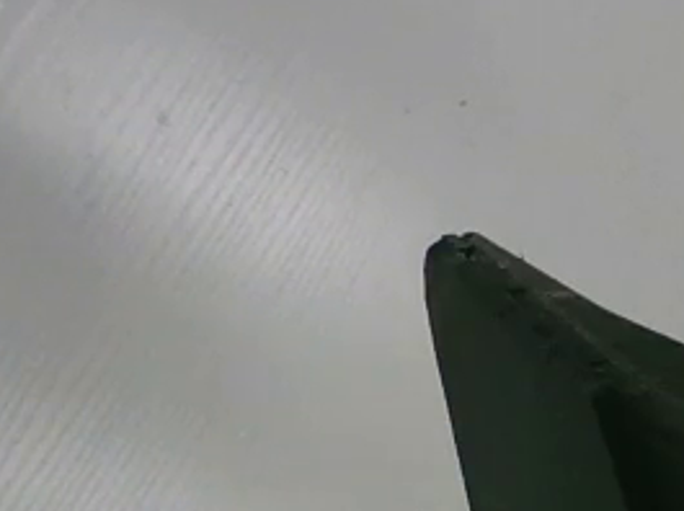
Question: Is point column 378, row 269 nearer to the point the photo was taken from than point column 228, row 50? Return a boolean.
Answer: False

Question: depth of point column 540, row 334
(Unit: cm) Leave out the unit.
Answer: 10.8

Question: Estimate the true distance between point column 378, row 269 and point column 303, row 228. (Unit: cm) Leave out the unit.
Answer: 3.1

Question: depth of point column 303, row 228
(Unit: cm) Leave out the unit.
Answer: 29.5

Question: Tell me which of point column 460, row 305 and point column 388, row 388 sits nearer to the lens.
Answer: point column 460, row 305

Question: Checking: how far is point column 388, row 388 from point column 460, row 305 in cm? Leave out the unit.
Answer: 19.6

Question: distance from point column 228, row 50 to point column 540, row 334 in cm? Leave out the unit.
Answer: 17.8

